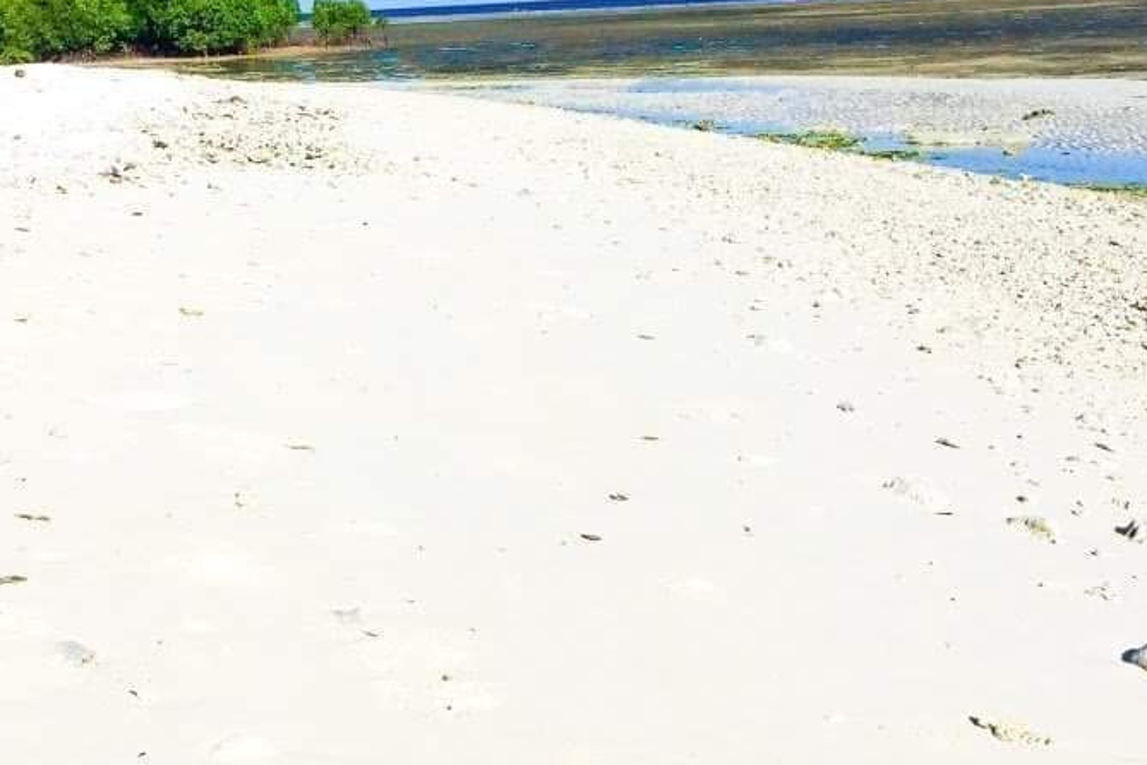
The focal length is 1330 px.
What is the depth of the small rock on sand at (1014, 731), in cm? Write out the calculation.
Opposite edges: (969, 724), (1052, 744)
Real size ~ 23.2 cm
Size in pixels = sqrt((1052 - 969)**2 + (744 - 724)**2) = 85 px
Depth = focal length * real size / size in pixels = 1330 * 23.2 / 85 = 363.0 cm
